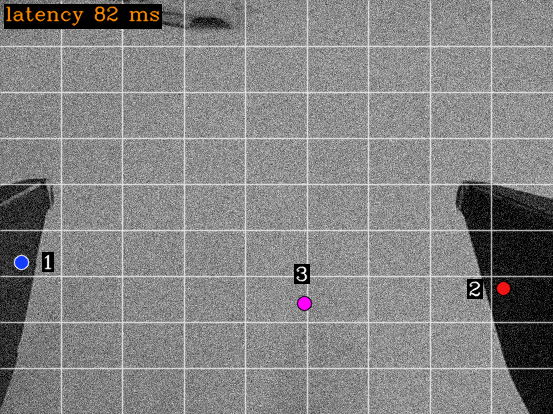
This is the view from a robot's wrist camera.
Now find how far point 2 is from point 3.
11.0 cm

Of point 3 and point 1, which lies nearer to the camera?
point 1

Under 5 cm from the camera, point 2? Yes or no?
no

